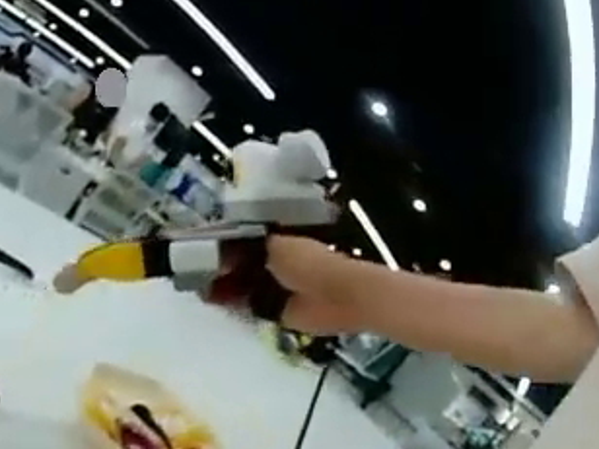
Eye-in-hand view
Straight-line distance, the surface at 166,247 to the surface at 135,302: 2.2 feet.
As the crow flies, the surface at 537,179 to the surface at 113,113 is 13.1 feet.
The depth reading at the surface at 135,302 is 2.8 feet.
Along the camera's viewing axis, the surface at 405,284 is 1.0 feet out.
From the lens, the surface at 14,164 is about 5.4 feet away.
